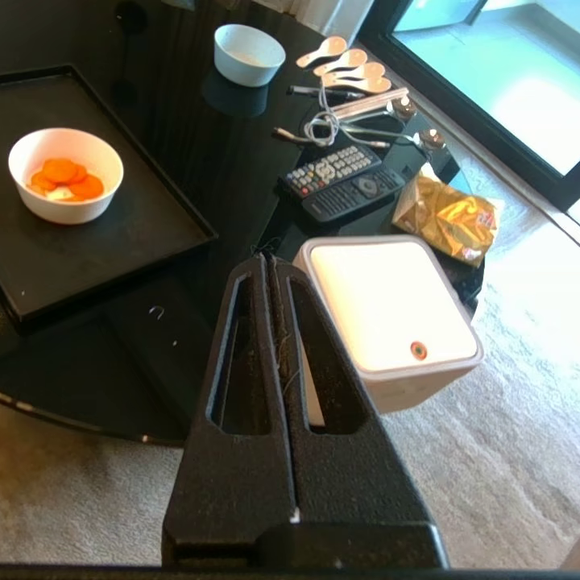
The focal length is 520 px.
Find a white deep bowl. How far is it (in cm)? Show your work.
Position in the image: (69, 143)
Edge pixels: (12, 176), (122, 176)
Size in pixels = 122 - 12 = 110 px
Actual size ≈ 12.0 cm
Depth = focal length × actual size / size in pixels = 520 × 12.0 / 110 = 56.7 cm
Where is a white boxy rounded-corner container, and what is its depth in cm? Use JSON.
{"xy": [381, 284], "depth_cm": 49.9}
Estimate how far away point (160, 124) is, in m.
0.739
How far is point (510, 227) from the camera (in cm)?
165.4
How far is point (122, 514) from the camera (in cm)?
82.9
